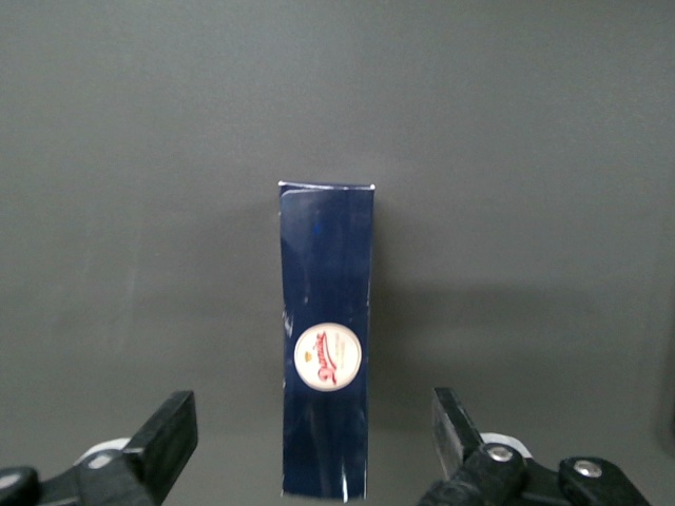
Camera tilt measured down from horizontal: 82°
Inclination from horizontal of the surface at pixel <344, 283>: 3°
